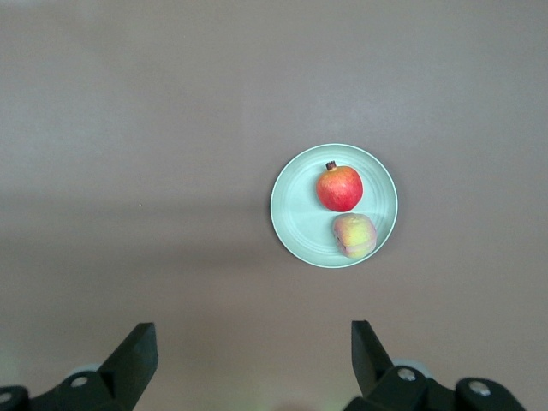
Suppose the red fruit at (x=339, y=187) exactly fills one box and the green plate at (x=301, y=222) exactly fills another. Which box holds the green plate at (x=301, y=222), the bigger box or the smaller box?

the bigger box

To photograph it on a seamless paper sweep, which of the green plate at (x=301, y=222) or the red fruit at (x=339, y=187) would need the longer sheet?

the green plate

